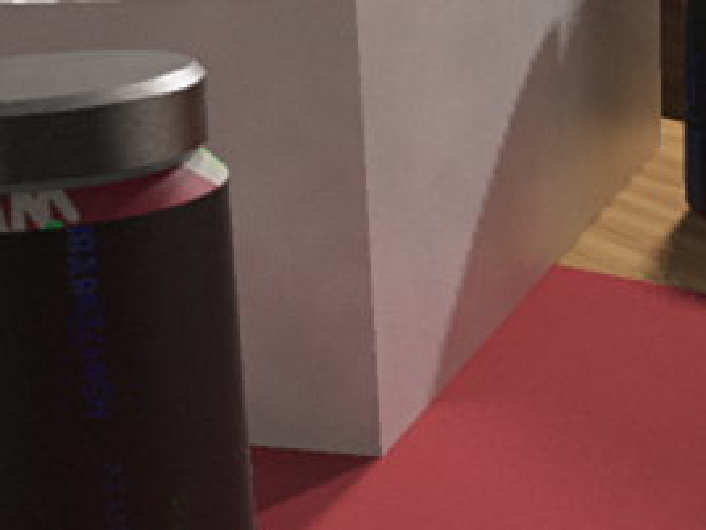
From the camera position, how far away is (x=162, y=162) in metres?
0.272

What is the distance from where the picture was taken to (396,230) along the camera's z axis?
1.447ft

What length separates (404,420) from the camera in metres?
0.453

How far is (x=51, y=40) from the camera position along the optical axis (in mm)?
437

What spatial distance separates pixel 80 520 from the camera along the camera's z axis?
27.3cm

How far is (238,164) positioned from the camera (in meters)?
0.428

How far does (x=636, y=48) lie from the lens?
734 mm

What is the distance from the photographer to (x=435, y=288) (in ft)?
1.560
